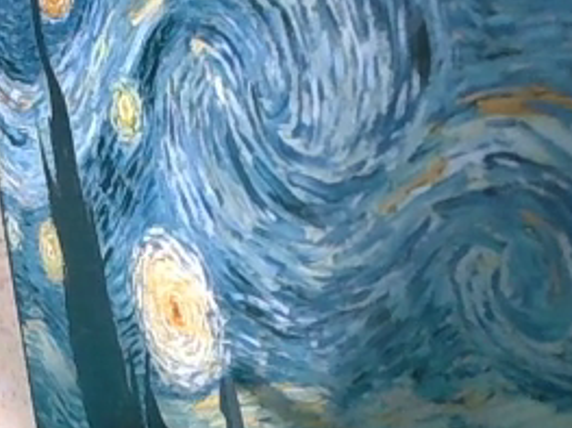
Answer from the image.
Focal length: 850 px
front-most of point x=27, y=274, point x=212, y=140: Point x=212, y=140.
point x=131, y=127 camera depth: 120 mm.
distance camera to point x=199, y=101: 105 mm.
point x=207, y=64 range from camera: 101 mm.
